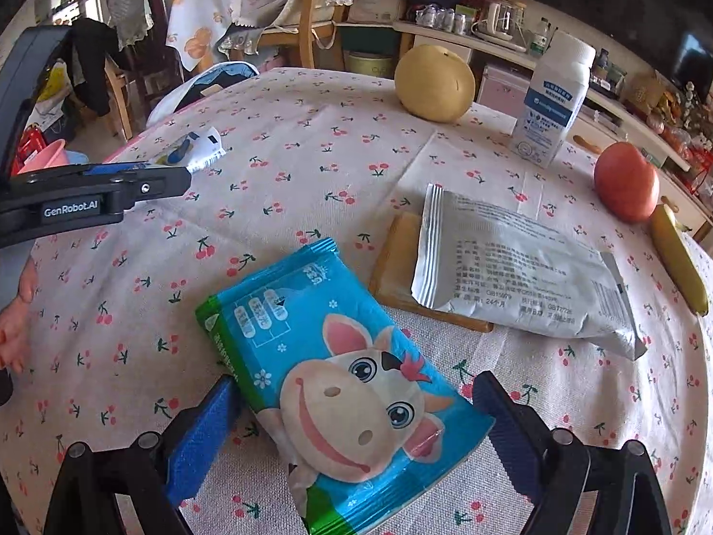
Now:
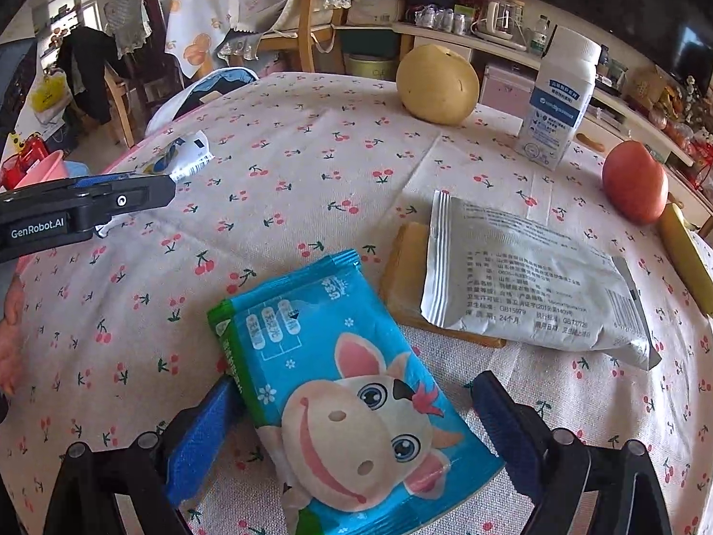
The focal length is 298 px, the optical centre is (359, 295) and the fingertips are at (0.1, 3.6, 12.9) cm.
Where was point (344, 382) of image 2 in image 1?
[335, 360]
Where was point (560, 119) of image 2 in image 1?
[553, 119]
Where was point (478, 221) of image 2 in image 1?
[468, 212]
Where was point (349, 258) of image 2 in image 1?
[326, 245]
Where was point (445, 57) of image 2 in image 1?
[442, 56]
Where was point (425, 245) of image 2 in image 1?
[416, 234]
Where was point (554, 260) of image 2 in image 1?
[541, 251]
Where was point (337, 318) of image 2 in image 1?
[321, 301]
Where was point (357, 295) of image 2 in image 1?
[339, 279]
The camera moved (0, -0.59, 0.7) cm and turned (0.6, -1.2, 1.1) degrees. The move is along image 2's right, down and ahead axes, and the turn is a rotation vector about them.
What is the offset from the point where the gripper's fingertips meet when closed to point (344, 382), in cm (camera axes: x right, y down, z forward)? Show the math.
Same point in image 1: (335, 360)
Lens distortion: too large to triangulate
Depth ≈ 9.6 cm
Right of the camera = (x − centre x) × depth / focal length = (344 − 359) × 9.6 / 298 = -0.5 cm
Down from the camera = (y − centre y) × depth / focal length = (382 − 295) × 9.6 / 298 = 2.8 cm
Offset = (right, down, depth) − fingertips = (-0.5, 2.8, 9.6) − (0.1, 3.6, 12.9) = (-0.6, -0.8, -3.3) cm
If I closed now, would that point be between the fingertips? maybe
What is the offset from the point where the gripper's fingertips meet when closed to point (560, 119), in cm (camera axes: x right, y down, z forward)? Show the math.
Same point in image 1: (553, 119)
Lens distortion: too large to triangulate
Depth ≈ 17.0 cm
Right of the camera ≈ 16.5 cm
Down from the camera ≈ -14.5 cm
Offset = (right, down, depth) − fingertips = (16.5, -14.5, 17.0) − (0.1, 3.6, 12.9) = (16.4, -18.1, 4.1) cm
If I closed now, would that point be between the fingertips? no
